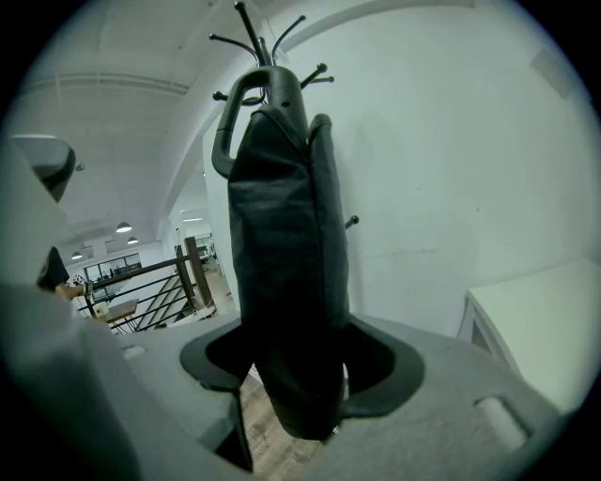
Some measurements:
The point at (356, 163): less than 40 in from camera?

yes

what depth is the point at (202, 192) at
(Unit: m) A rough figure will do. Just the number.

4.44

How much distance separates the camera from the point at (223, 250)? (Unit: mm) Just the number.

1164

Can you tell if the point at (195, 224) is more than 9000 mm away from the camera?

no

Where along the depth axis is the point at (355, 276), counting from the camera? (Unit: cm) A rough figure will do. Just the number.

58

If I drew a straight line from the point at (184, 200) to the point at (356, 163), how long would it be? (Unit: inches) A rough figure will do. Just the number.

227

